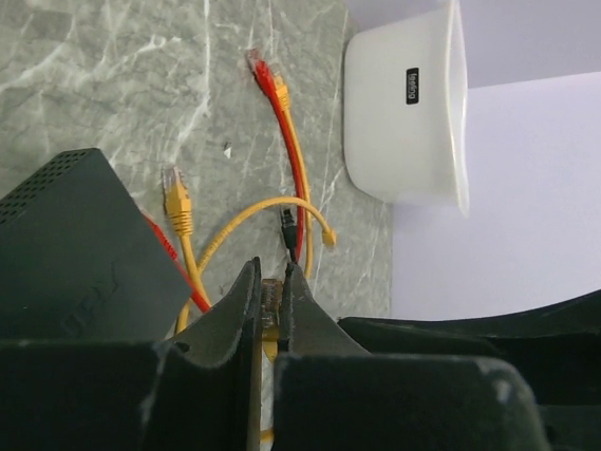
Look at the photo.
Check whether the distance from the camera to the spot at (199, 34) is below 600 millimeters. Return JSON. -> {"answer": true}
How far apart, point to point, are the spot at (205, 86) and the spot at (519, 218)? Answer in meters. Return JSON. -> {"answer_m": 0.706}
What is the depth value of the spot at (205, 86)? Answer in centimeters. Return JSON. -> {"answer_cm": 29.3}
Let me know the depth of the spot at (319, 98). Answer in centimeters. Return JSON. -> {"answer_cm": 49.2}
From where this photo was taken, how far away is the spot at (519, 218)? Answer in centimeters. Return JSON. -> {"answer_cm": 79.6}
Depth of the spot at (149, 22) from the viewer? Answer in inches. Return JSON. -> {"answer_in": 9.6}
